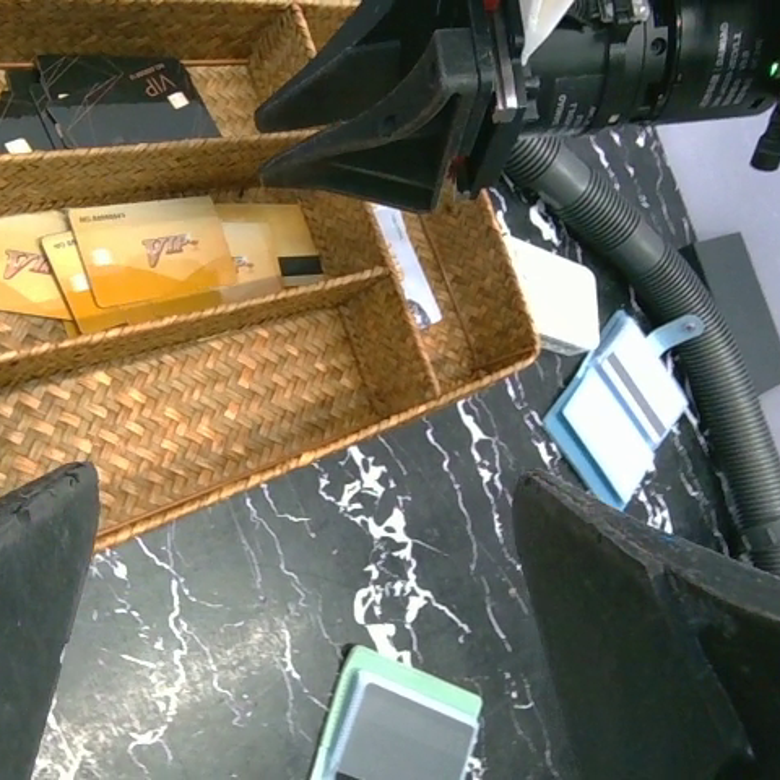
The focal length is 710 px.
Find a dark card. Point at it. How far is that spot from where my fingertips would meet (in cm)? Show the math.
Where the fingertips would meet: at (302, 480), depth ~ 14.9 cm
Dark card: at (122, 98), depth ~ 39.0 cm
Forward = object depth - fingertip depth = 39.0 - 14.9 = 24.1 cm
Right of the fingertips ~ -10.4 cm
Down from the fingertips ~ -18.4 cm
Distance = sqrt(forward**2 + right**2 + down**2) = sqrt(24.1**2 + (-10.4)**2 + (-18.4)**2) = 32.1 cm
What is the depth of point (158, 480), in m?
0.367
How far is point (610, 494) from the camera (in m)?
0.552
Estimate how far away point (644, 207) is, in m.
0.680
